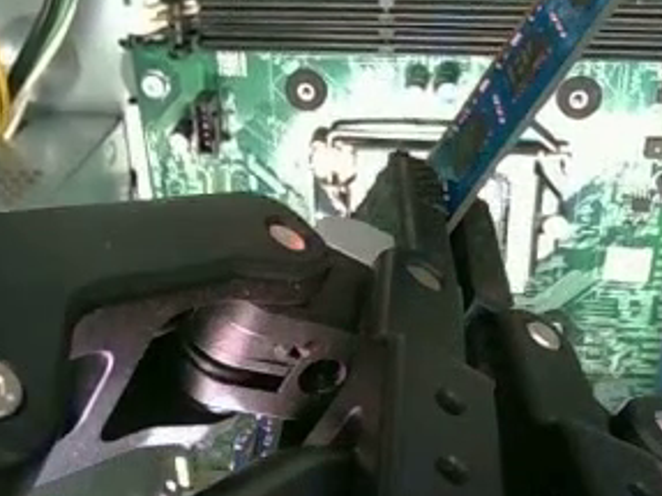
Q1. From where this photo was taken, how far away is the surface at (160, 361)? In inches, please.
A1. 4.5

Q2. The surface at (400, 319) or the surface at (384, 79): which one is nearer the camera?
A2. surface at (400, 319)

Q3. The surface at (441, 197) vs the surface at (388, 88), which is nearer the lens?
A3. surface at (441, 197)

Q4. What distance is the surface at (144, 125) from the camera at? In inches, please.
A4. 10.7

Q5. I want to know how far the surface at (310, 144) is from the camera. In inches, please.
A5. 10.5

